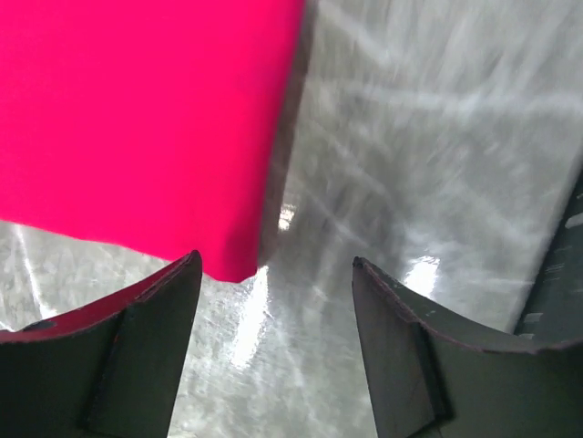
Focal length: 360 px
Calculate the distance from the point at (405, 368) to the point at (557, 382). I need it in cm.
about 4.4 cm
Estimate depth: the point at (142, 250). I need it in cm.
about 21.8 cm
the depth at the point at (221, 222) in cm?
about 20.2 cm
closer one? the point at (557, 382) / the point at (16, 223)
the point at (557, 382)
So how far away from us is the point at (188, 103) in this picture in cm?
about 20.0 cm
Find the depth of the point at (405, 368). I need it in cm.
about 8.0 cm
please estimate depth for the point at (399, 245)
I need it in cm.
about 19.0 cm
